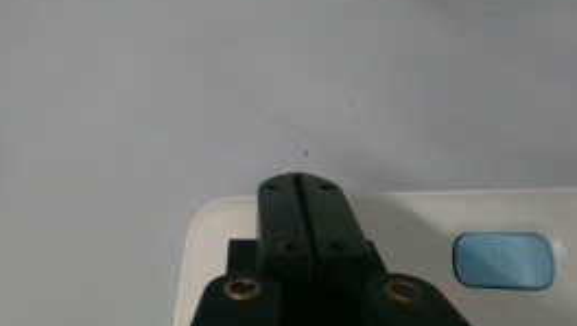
which nearer the point at [38, 276] or the point at [418, 149]	the point at [418, 149]
farthest of the point at [136, 215] and the point at [156, 42]	the point at [156, 42]
the point at [280, 22] camera depth	0.178 m
viewer distance to the point at [263, 178]	0.156 m
camera range to the point at [241, 103]	0.169 m
the point at [136, 215] to the point at [280, 22] dist	0.088 m
